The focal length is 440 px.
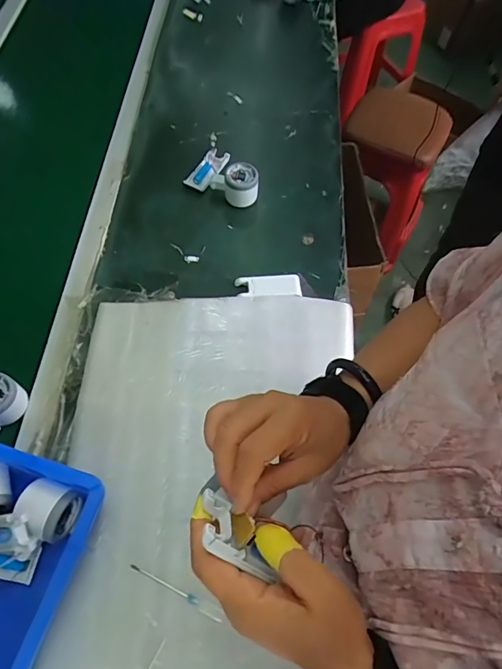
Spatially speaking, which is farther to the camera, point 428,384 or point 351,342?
point 351,342

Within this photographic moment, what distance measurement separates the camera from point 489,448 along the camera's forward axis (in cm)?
25.2

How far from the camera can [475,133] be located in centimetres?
97.4

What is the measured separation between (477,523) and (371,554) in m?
0.087

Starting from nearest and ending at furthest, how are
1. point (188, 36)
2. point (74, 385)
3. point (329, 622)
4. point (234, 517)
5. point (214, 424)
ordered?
point (329, 622)
point (234, 517)
point (214, 424)
point (74, 385)
point (188, 36)

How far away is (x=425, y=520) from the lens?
0.268 m

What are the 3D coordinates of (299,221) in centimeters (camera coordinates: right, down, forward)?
(8.4, -19.7, 75.8)

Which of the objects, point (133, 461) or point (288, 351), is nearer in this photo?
point (133, 461)

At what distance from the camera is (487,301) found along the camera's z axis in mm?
266

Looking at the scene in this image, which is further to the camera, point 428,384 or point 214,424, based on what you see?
point 214,424

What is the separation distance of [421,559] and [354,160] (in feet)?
3.305

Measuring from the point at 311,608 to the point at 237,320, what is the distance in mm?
445

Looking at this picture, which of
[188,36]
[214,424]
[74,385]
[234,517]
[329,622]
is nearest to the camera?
[329,622]

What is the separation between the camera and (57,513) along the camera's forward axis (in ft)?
1.597

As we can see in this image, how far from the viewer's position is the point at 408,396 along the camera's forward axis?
295 mm

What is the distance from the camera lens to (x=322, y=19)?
100.1 cm

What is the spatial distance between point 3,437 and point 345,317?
1.663ft

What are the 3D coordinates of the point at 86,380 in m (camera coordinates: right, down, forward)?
(-0.228, 0.064, 0.605)

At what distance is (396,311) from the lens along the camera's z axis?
1.500 meters

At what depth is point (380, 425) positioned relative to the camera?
30.8 centimetres

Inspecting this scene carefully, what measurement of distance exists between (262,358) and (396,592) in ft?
1.285

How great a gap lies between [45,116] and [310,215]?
130.2 cm

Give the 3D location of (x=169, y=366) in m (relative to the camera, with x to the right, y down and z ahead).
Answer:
(-0.117, 0.046, 0.627)
